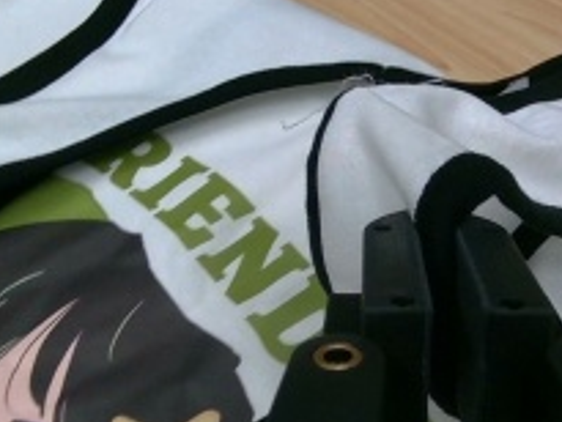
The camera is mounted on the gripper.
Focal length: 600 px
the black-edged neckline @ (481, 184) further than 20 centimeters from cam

Nope.

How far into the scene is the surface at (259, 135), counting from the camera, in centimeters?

Approximately 20.7 centimeters.

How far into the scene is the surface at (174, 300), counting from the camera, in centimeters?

That's 17.2 centimeters.

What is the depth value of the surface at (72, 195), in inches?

About 7.8 inches.

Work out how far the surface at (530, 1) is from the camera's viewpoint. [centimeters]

I'd estimate 25.2 centimeters.

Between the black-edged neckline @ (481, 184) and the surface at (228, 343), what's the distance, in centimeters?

Approximately 8.8 centimeters.

